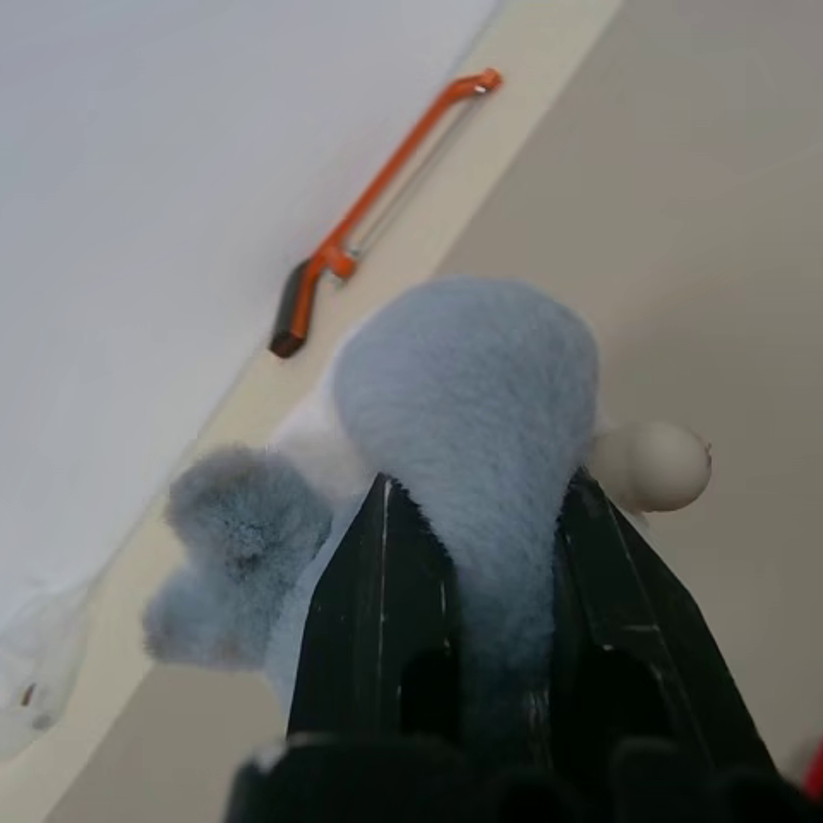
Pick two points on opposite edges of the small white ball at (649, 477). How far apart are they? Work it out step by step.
Physical size ≈ 1.3 cm
Endpoints: (649, 422), (649, 511)
Size in the image = 511 - 422 = 89 px
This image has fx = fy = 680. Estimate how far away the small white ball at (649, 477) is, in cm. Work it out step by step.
Distance = focal length × physical size / size in the image = 680 × 1.3 / 89 = 9.9 cm
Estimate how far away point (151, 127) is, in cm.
47.9
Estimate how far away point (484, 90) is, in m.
0.473
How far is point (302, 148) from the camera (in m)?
0.513
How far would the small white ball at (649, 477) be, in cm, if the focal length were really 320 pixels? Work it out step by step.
Distance = focal length × physical size / size in the image = 320 × 1.3 / 89 = 4.7 cm
